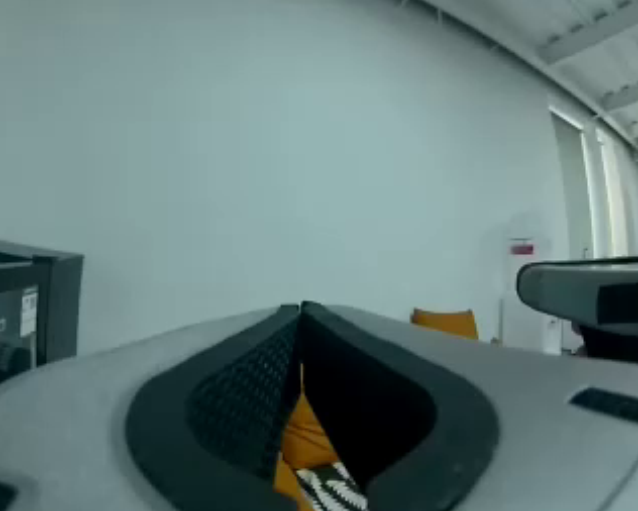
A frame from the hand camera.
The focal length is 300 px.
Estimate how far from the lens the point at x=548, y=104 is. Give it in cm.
233.6

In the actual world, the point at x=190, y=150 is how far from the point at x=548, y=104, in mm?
3153

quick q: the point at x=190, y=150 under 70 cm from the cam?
no

